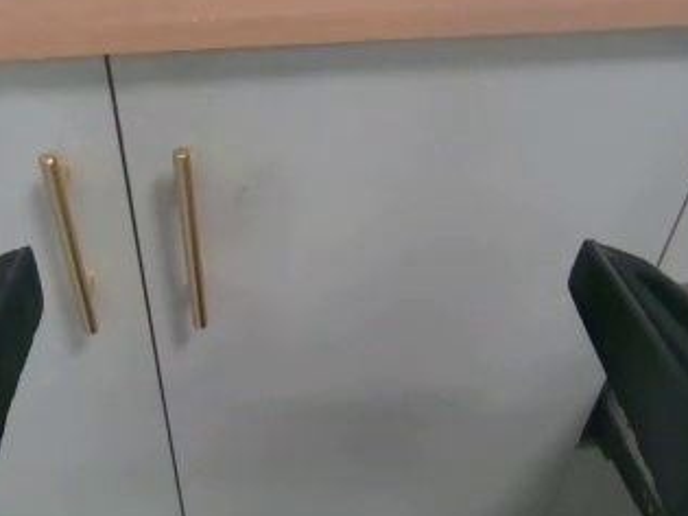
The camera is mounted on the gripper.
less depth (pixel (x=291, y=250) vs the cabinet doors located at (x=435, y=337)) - Pixel (x=291, y=250).
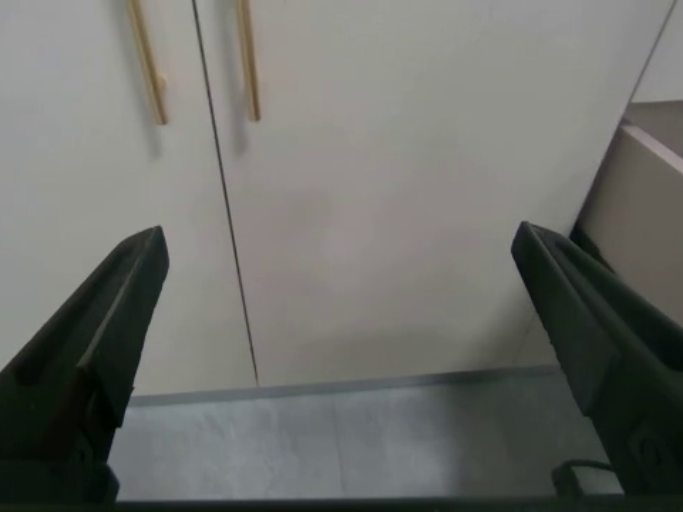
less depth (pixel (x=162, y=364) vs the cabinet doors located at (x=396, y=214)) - The cabinet doors located at (x=396, y=214).
